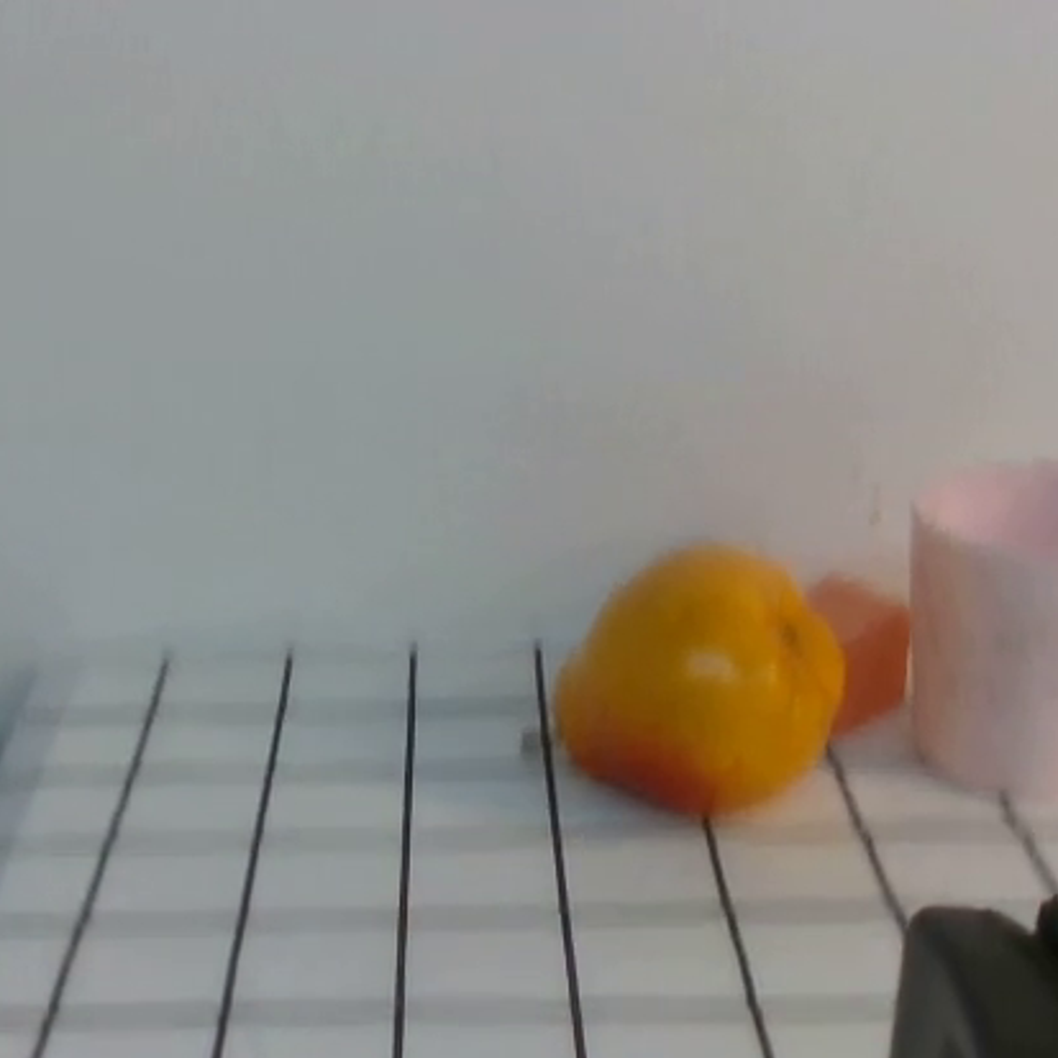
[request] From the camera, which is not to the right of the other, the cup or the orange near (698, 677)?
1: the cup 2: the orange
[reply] 2
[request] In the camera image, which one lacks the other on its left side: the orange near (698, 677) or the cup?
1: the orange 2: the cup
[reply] 1
